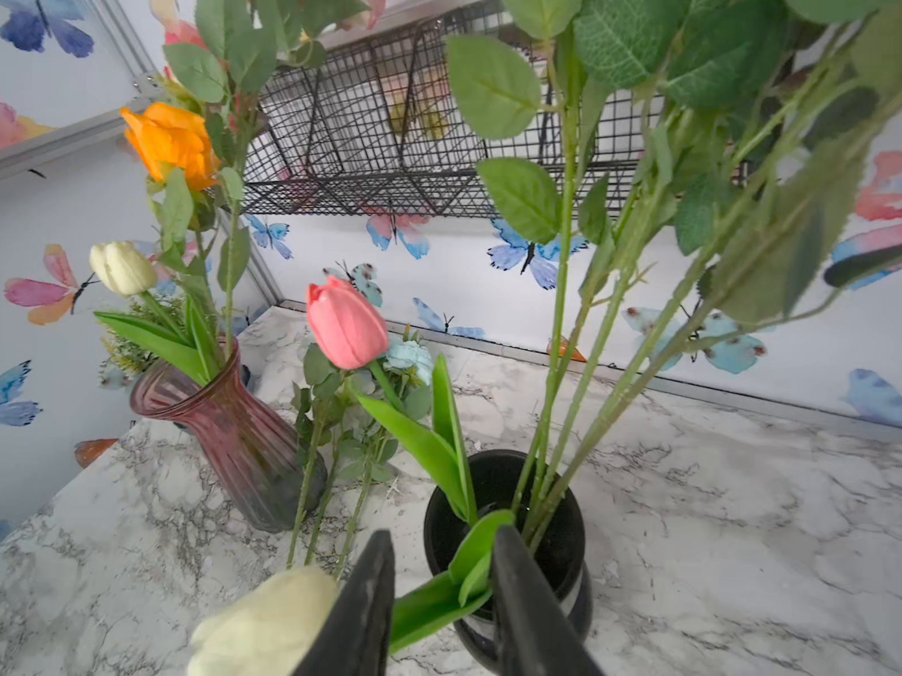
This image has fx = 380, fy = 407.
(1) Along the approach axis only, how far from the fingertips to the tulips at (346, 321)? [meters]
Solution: 0.103m
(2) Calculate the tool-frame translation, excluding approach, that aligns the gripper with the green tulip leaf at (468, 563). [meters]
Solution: Right: 0.014m, then down: 0.063m
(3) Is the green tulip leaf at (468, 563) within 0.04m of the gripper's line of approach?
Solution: Nope
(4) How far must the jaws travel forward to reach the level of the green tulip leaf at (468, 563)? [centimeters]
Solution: 4.0cm
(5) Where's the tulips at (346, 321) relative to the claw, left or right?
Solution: Left
